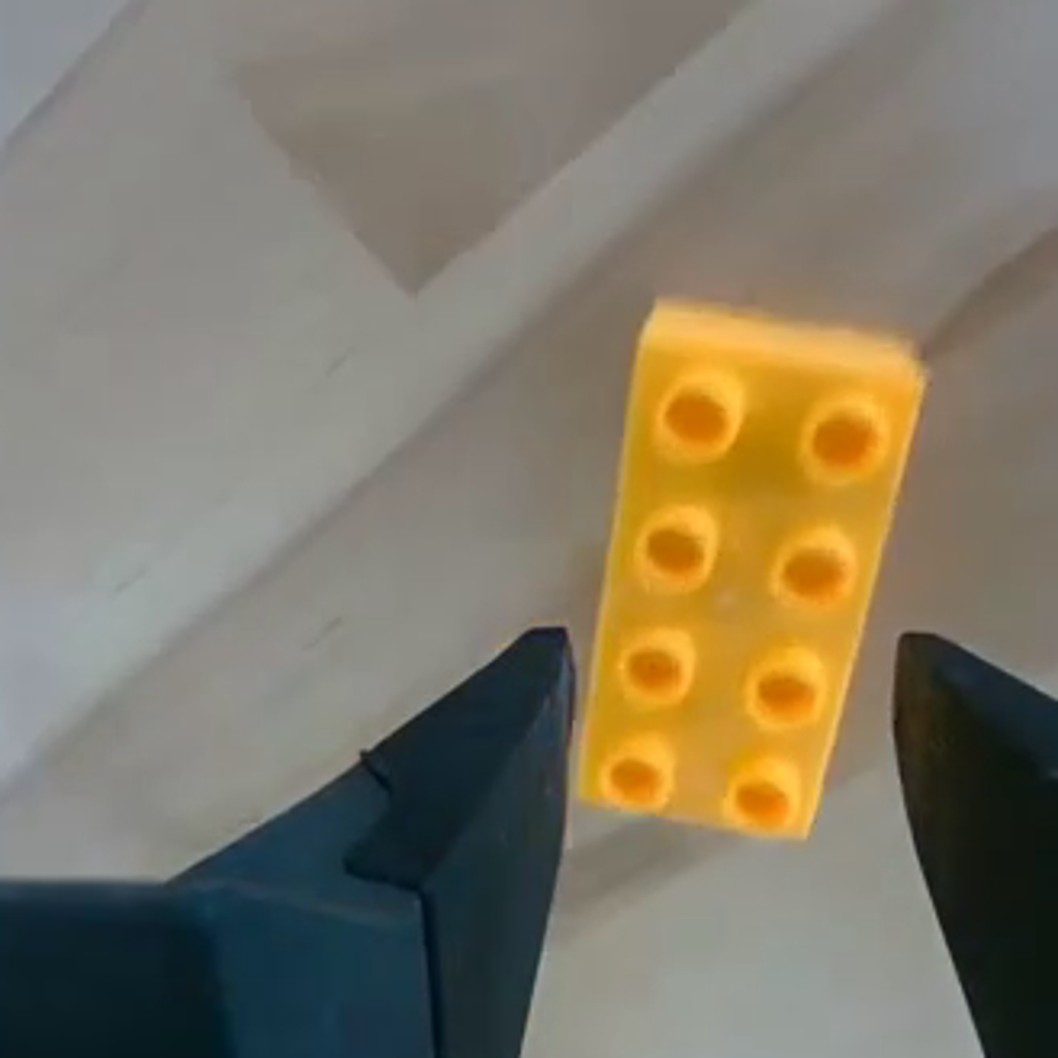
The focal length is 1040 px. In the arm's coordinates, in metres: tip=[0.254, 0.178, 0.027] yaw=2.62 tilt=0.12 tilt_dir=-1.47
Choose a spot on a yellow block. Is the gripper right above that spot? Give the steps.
Yellow block: pixel (757, 577)
Where the gripper would land: (727, 645)
Gap right in the image ≈ 0.003 m
Gap up in the image ≈ 0.010 m
Image right, in the arm's axes = (cos(yaw), sin(yaw)) = (cos(2.62), sin(2.62)) = (-0.867, 0.498)
Image up, in the arm's axes = (-sin(yaw), cos(yaw)) = (-0.498, -0.867)
Move = gap right · image right + gap up · image up = 0.003 · (-0.867, 0.498) + 0.010 · (-0.498, -0.867) = (-0.008, -0.007) m
New position = tip + move = (0.254, 0.178) + (-0.008, -0.007) = (0.246, 0.171) m
Distance to move = √((-0.008)² + (-0.007)²) = 0.011 m
Lined up (within 0.02 m)? 0.011 < 0.02, so yes
